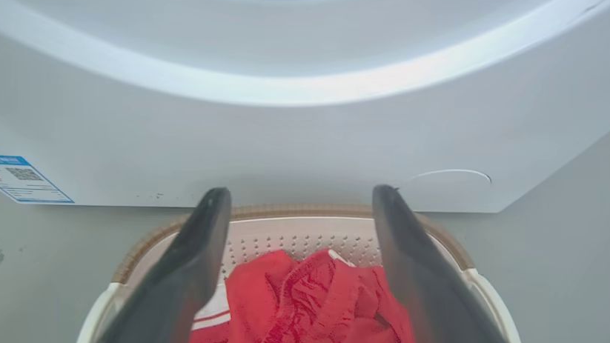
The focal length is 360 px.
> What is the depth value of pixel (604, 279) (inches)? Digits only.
18.4
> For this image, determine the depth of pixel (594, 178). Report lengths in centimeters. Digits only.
55.1
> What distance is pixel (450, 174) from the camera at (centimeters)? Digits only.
37.1
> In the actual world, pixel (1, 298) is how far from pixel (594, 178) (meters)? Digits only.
0.824
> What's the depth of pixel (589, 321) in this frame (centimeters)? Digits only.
43.8
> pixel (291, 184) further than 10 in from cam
Yes
